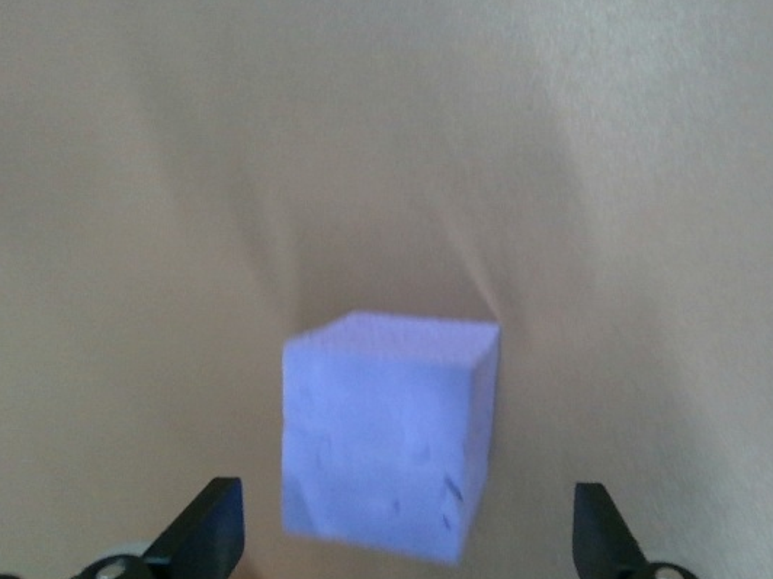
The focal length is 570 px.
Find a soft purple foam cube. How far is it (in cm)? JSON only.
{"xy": [390, 393], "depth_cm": 16.5}
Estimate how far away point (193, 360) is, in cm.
24.7
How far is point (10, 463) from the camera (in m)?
0.282
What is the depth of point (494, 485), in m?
0.225
